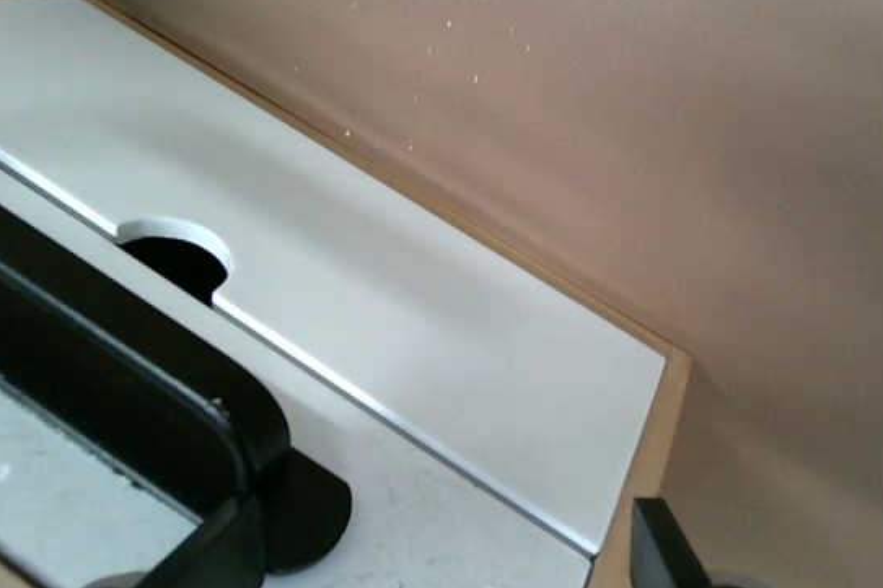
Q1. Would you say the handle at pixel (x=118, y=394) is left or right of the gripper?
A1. left

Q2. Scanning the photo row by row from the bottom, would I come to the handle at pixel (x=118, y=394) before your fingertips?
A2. no

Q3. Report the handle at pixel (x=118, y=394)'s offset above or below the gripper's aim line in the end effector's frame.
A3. 1.4 inches up

